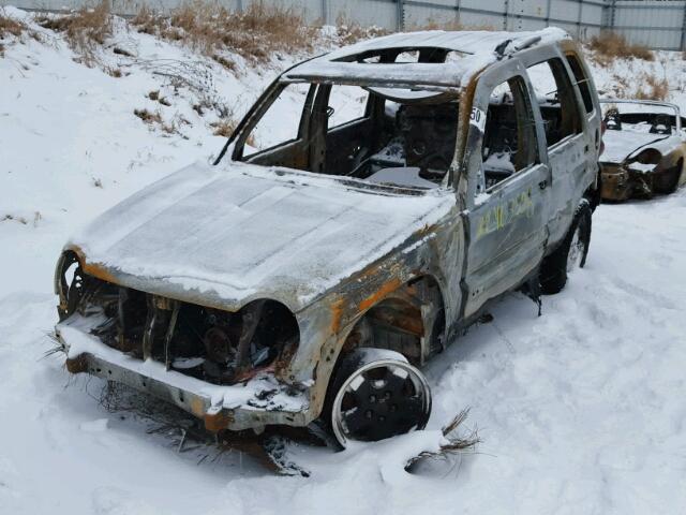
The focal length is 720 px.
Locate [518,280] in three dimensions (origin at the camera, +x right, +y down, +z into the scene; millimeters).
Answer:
(1128, 148, 4633)

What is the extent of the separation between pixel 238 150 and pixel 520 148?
5.98ft

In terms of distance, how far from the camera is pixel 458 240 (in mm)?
3758

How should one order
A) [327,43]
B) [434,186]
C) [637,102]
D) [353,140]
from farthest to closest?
1. [327,43]
2. [637,102]
3. [353,140]
4. [434,186]

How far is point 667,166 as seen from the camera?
857 cm

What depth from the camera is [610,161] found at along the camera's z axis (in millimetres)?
8367

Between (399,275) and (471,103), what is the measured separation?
115 cm

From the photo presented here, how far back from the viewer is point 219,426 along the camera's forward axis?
3033mm

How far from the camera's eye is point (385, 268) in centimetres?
332

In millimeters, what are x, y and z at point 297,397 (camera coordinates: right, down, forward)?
(-194, 595, 3064)

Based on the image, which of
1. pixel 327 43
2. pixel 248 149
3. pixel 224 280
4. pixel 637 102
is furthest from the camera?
pixel 327 43

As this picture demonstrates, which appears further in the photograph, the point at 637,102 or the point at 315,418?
the point at 637,102

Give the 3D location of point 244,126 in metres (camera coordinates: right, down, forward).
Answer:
(-0.65, -0.86, 4.74)

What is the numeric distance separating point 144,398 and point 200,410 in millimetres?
929

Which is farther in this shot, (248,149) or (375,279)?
(248,149)

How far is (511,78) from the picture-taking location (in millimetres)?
4375

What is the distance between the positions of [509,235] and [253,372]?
6.21 ft

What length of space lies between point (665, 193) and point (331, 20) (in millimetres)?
8238

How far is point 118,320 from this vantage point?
353 cm

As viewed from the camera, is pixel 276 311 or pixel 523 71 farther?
pixel 523 71

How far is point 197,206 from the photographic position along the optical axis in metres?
3.93

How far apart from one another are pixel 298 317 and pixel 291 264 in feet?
1.03

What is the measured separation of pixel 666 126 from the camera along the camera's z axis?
31.1 ft
